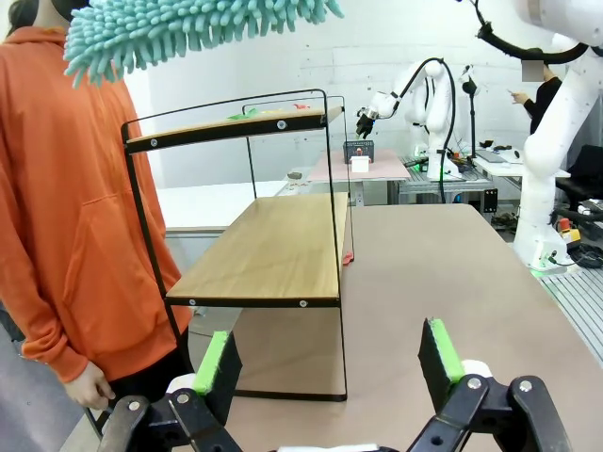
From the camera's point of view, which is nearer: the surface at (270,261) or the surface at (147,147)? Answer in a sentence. The surface at (147,147) is closer.
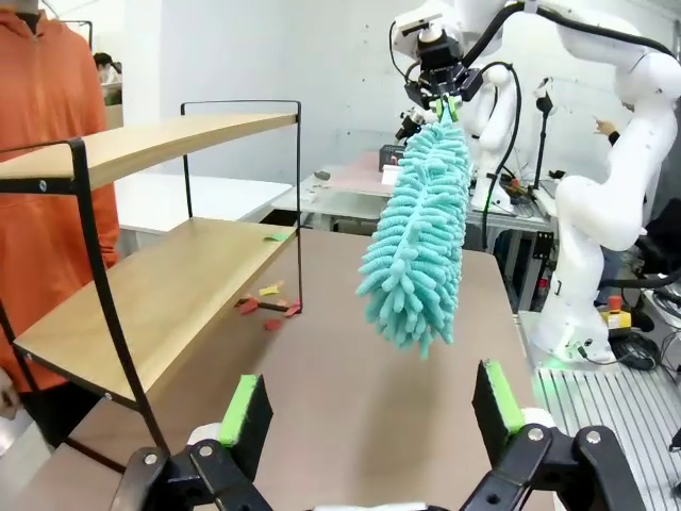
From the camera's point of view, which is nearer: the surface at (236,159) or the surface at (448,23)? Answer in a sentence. The surface at (448,23) is closer.
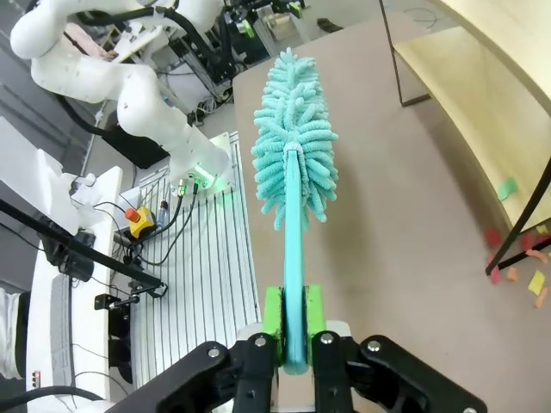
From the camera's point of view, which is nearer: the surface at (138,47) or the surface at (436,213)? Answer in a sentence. The surface at (436,213) is closer.
